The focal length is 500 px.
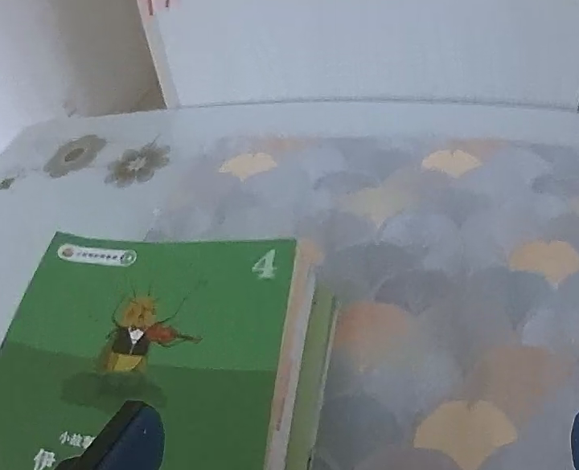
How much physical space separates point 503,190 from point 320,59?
0.26 metres

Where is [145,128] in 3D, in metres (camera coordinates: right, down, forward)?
(-0.179, -0.132, 0.584)

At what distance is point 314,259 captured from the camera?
1.181 feet

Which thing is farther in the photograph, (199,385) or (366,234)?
(366,234)

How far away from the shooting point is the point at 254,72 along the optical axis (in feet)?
1.81

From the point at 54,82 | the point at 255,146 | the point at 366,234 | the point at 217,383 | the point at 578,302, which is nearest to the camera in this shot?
the point at 217,383

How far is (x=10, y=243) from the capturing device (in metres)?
0.46

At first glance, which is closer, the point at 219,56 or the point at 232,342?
the point at 232,342

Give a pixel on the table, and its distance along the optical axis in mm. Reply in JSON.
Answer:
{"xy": [528, 338], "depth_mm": 275}

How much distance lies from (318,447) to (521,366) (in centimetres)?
12.9

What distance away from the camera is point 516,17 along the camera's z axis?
1.427 ft

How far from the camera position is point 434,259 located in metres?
0.34

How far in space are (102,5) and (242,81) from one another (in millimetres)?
1874

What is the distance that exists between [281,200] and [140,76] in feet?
7.45

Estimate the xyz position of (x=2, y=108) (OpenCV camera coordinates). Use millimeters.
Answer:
(-1056, -464, 1544)

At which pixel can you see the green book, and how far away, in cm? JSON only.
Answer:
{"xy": [211, 458], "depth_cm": 19.3}

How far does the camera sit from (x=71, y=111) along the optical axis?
192.9 cm

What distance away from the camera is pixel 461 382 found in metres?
0.26

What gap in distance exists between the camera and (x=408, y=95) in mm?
529
